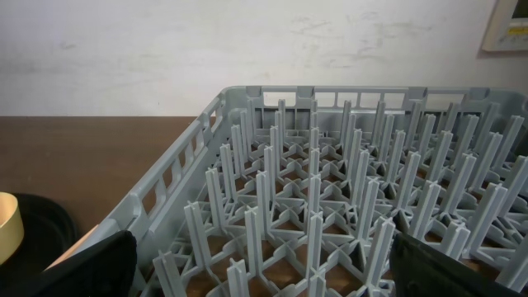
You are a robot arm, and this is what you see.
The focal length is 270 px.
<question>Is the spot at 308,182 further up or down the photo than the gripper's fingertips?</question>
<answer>up</answer>
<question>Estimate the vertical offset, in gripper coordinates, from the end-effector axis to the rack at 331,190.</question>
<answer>12.7 centimetres down</answer>
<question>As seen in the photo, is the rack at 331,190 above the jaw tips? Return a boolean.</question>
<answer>true</answer>
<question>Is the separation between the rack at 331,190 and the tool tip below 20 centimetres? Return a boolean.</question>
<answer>false</answer>
